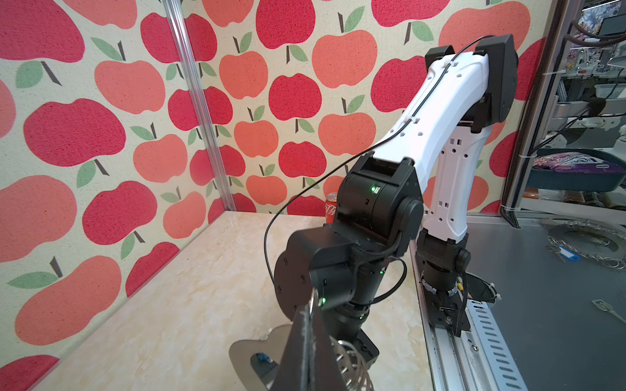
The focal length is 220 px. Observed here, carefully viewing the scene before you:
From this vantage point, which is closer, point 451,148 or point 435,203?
point 451,148

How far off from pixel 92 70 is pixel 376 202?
0.740m

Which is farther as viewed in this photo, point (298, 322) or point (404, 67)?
point (404, 67)

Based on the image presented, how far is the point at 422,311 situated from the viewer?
456 mm

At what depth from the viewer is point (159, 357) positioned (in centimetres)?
43.6

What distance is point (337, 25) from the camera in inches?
24.12

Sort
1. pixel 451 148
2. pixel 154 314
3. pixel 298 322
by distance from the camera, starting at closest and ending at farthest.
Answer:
pixel 298 322 < pixel 451 148 < pixel 154 314

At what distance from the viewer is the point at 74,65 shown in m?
0.506

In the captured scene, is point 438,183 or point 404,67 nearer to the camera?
point 438,183

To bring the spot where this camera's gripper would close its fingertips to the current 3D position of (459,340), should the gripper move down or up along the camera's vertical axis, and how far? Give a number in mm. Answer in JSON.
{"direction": "down", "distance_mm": 204}

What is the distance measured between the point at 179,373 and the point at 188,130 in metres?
0.688

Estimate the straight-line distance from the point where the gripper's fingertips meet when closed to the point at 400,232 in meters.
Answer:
0.137

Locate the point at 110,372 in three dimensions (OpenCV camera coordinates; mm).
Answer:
(-382, 327, 421)

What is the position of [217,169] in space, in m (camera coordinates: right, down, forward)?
(-0.382, -0.086, 0.918)

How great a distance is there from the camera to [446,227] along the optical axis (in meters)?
0.405

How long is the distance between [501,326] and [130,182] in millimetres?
931

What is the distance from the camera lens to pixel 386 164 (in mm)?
234

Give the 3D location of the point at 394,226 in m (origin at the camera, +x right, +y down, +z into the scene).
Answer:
(0.080, 0.030, 0.203)

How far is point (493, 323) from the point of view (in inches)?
16.51

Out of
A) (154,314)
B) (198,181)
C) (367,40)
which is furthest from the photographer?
(198,181)

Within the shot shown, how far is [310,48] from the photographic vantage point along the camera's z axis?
656 millimetres

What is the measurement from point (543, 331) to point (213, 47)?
1.080 meters

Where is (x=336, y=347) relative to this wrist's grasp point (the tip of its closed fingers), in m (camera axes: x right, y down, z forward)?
(0.027, 0.093, 0.120)

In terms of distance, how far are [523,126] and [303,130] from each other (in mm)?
627

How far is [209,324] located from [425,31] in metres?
0.852

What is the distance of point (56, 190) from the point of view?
0.474m

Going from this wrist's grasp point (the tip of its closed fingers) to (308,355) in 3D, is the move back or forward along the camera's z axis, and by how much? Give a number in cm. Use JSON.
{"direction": "back", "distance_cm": 2.5}
